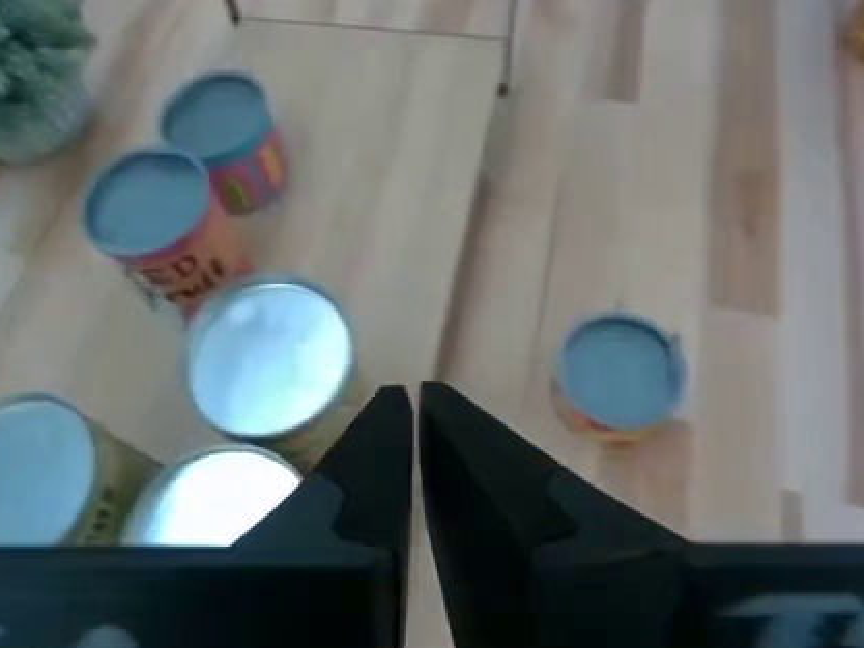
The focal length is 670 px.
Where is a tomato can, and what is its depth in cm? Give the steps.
Position in the image: (160, 226)
Endpoints: (122, 261), (212, 194)
Size in the image = sqrt((212 - 122)^2 + (261 - 194)^2) = 112 px
Actual size: about 5.2 cm
Depth = focal length * actual size / size in the image = 670 * 5.2 / 112 = 31.1 cm
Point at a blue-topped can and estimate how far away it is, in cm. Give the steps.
Position in the image: (620, 365)
Endpoints: (558, 352), (678, 404)
Size in the image = sqrt((678 - 558)^2 + (404 - 352)^2) = 131 px
Actual size: about 6.4 cm
Depth = focal length * actual size / size in the image = 670 * 6.4 / 131 = 32.7 cm
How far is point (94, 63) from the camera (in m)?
0.570
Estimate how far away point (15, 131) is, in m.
0.457
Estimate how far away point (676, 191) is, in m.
0.434
